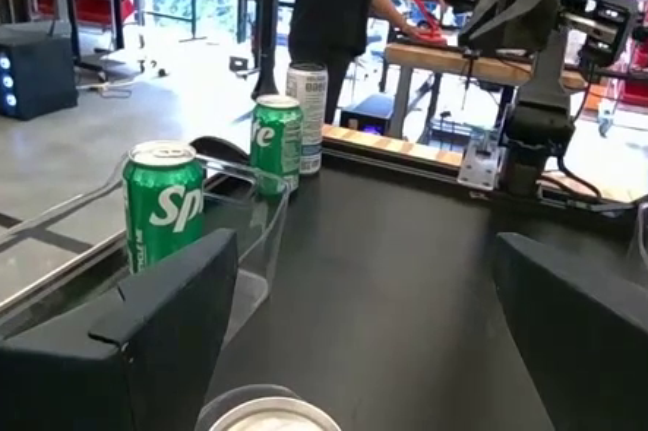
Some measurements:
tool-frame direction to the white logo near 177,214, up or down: down
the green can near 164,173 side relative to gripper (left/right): left
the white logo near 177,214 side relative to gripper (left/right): left
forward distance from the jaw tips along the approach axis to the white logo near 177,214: 260 mm
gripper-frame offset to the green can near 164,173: 139 mm to the left / 75 mm down / 261 mm forward
